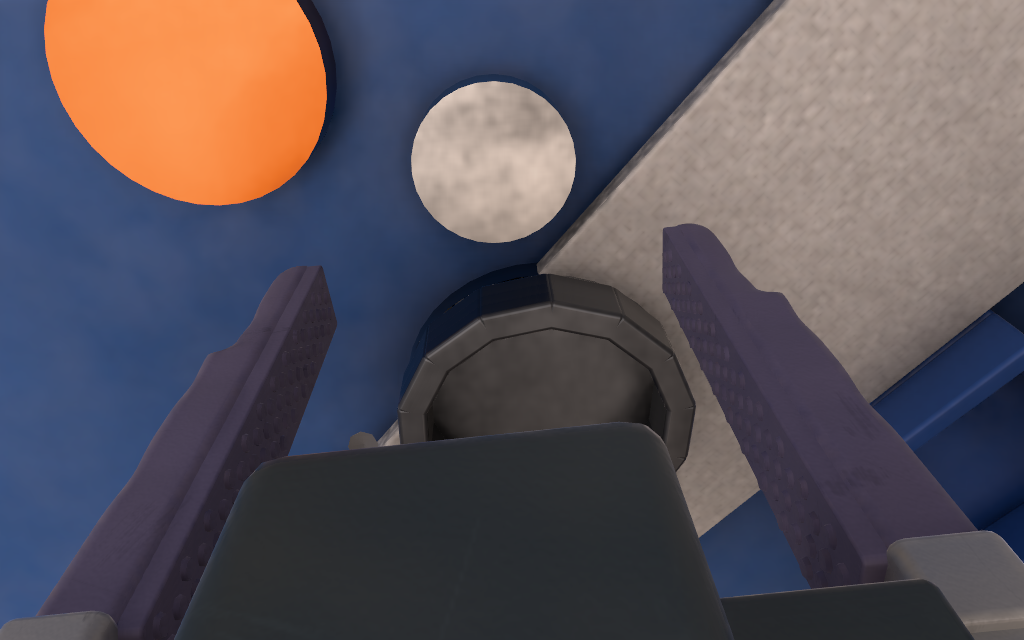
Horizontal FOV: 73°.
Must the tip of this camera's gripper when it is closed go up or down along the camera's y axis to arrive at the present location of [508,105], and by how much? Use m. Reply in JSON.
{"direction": "up", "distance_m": 0.064}

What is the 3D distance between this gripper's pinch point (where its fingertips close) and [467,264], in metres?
0.119

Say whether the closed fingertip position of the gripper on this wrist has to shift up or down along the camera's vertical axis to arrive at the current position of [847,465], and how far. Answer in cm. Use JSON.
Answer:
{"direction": "down", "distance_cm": 2.9}

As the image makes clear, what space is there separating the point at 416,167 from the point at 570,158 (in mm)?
56

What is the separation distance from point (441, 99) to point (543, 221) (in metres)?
0.058

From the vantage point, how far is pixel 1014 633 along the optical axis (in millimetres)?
67

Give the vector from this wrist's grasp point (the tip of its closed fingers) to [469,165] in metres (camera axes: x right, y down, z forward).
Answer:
(-0.011, -0.046, 0.083)

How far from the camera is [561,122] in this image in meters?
0.245

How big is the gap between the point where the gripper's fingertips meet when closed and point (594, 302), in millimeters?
96

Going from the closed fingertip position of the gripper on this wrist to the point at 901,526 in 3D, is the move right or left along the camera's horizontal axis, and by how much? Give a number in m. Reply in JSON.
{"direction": "right", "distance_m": 0.048}

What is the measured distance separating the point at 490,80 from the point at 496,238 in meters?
0.058

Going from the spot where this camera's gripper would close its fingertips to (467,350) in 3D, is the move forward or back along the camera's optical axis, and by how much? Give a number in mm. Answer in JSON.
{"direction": "forward", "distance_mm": 91}

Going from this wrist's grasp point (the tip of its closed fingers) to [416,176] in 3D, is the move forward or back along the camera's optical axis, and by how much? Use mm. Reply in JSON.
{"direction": "forward", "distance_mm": 84}

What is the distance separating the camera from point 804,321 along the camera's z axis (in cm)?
28.8

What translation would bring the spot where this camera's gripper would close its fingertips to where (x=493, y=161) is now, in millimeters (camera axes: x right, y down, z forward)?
(-3, -47, 82)

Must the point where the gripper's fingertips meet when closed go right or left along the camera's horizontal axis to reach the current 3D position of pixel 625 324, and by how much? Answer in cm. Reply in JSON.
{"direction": "right", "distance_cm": 4.6}

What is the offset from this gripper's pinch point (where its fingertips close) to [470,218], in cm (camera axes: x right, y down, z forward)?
(-1.2, -2.8, 9.3)

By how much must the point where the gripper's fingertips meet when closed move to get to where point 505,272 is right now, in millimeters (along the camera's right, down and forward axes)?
(1, -9, 113)

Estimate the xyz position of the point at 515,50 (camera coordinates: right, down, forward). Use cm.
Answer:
(0.1, -9.6, 24.6)

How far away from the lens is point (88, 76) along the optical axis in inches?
8.98
